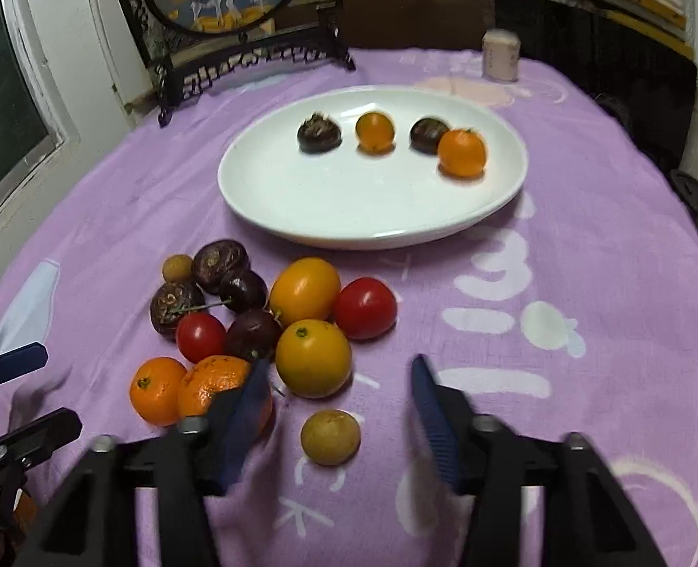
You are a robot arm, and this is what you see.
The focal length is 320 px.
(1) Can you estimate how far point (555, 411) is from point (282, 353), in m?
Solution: about 0.136 meters
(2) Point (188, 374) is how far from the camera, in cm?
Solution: about 13.4 centimeters
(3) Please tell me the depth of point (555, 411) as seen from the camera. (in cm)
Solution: about 12.5 centimeters
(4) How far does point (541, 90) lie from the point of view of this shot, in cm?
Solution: about 37.8 centimeters
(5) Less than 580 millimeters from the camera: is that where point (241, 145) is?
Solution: yes
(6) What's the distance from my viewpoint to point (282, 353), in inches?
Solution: about 5.5 inches
